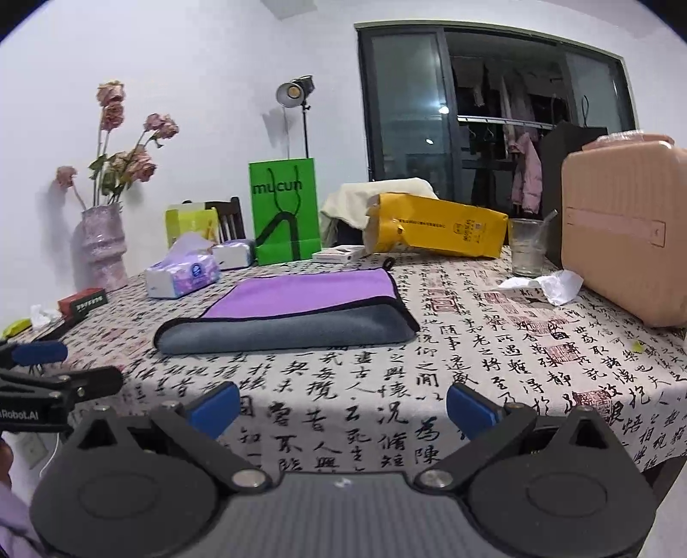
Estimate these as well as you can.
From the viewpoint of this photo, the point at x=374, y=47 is 182.2 centimetres away.
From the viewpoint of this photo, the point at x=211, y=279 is 63.2 centimetres away.
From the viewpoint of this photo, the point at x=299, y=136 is 188.4 centimetres away.
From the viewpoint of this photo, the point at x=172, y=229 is 74.3 centimetres away.
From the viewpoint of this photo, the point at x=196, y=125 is 113.8 centimetres away.
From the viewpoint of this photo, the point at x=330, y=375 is 26.8 centimetres away.
